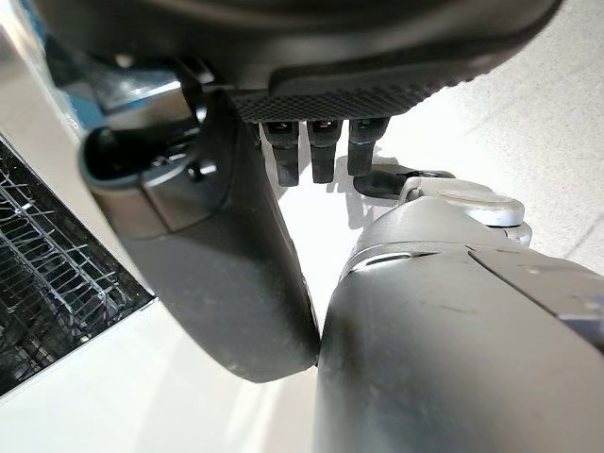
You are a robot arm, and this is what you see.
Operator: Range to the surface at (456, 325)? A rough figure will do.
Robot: That's 0.05 metres.
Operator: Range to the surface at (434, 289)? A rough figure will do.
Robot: That's 0.06 metres.
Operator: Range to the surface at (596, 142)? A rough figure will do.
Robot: That's 0.55 metres.
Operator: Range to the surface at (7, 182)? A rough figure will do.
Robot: That's 0.64 metres.
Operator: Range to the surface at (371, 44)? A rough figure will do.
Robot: That's 0.04 metres.
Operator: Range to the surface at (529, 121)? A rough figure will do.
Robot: That's 0.55 metres.
